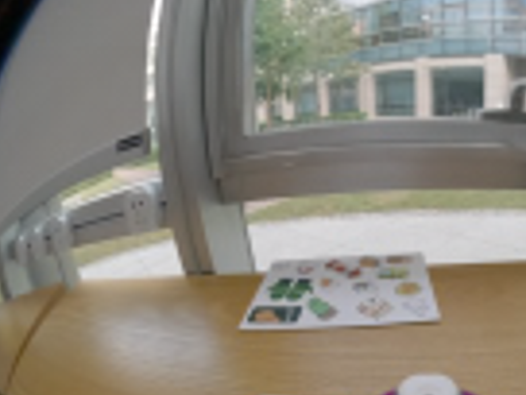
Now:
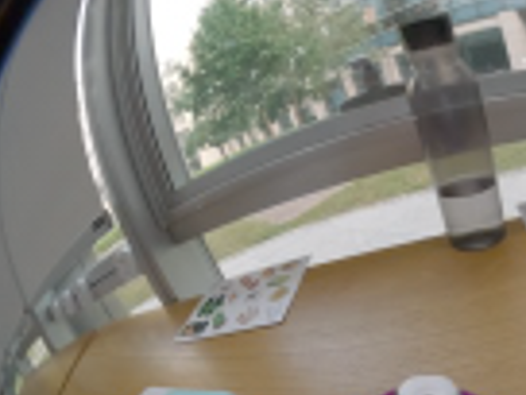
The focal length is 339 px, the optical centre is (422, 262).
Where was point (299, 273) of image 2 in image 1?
[421, 269]
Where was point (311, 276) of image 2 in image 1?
[438, 276]
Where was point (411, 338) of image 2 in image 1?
out of view
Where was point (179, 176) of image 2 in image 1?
[249, 126]
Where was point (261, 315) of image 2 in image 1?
[398, 310]
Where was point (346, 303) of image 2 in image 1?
[509, 307]
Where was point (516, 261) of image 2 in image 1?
out of view
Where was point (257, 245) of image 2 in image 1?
[316, 230]
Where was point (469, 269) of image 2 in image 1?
out of view
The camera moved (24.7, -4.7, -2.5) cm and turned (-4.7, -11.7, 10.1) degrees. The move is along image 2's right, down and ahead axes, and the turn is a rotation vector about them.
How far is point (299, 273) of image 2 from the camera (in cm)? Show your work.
In image 1: (421, 269)
Lens distortion: too large to triangulate
Estimated depth ≈ 44.0 cm
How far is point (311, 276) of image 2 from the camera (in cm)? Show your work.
In image 1: (438, 276)
Lens distortion: small
With the camera's turn undone = (438, 276) rotated by (4.7, 11.7, -10.1) degrees = (509, 239)
Disparity in x = 509 − 311 = 198 px
Pixels from centre = 509 − 422 = 87 px
Depth = (focal length × move right − pixels from centre × move ahead) / disparity = (339 × 24.7 − 87 × (-2.5)) / 198 = (8373.3 − (-217.5)) / 198 = 8590.8 / 198 = 43.4 cm
